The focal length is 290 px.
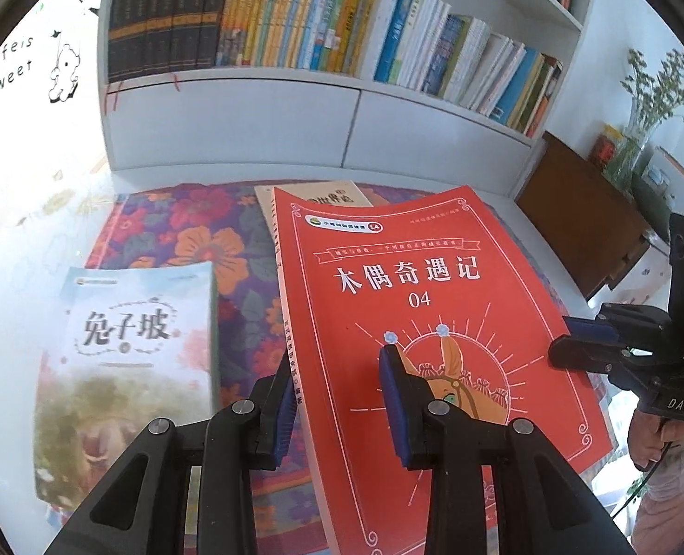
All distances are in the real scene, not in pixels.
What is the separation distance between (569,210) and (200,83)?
0.829 metres

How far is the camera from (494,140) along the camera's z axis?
1.833ft

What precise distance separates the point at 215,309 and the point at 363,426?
0.574ft

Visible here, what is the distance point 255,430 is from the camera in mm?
71

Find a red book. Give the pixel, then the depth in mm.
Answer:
(412, 272), 167 mm

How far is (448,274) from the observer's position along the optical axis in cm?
16.9

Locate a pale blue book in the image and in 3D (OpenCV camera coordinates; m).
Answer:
[127,341], at (-0.170, 0.051, 0.176)

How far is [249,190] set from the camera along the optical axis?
0.430m

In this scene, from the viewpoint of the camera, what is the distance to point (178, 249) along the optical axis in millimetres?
313

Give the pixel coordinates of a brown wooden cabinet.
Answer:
(583, 212)

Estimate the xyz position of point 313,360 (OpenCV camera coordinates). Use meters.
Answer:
(-0.012, 0.035, 0.116)

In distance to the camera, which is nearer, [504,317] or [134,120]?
[504,317]

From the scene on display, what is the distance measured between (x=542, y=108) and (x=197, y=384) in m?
0.870

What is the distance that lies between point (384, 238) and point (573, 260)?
62.2 cm

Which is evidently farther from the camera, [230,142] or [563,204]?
[563,204]

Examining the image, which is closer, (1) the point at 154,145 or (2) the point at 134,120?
(2) the point at 134,120

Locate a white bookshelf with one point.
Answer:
[295, 108]

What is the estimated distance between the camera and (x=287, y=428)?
8.1 cm

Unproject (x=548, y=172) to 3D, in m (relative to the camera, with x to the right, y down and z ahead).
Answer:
(0.546, -0.279, 0.572)

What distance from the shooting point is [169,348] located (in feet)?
0.586

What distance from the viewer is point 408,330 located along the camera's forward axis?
145mm
